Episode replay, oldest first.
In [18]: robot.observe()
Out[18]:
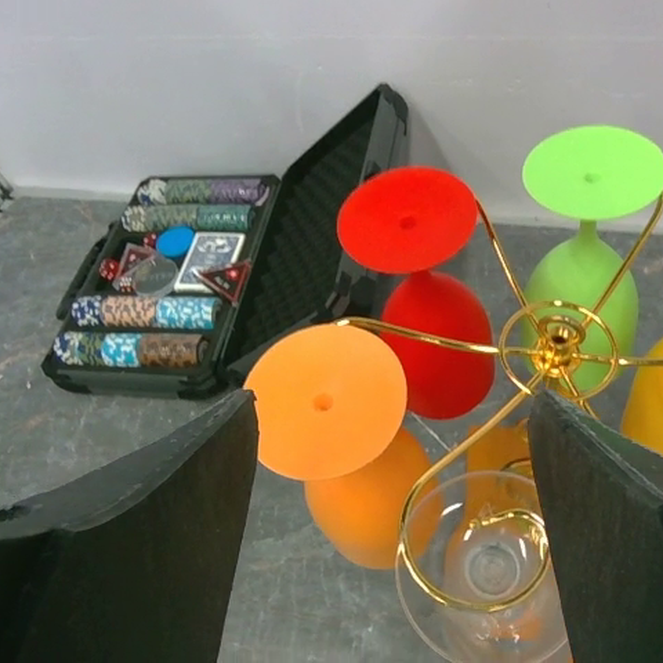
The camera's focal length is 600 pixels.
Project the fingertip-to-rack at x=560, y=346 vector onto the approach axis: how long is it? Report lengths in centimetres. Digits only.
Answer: 9.1
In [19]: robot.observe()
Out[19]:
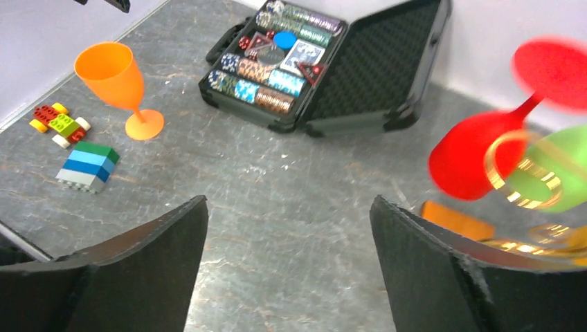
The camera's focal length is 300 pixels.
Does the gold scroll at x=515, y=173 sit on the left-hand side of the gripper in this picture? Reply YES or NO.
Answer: NO.
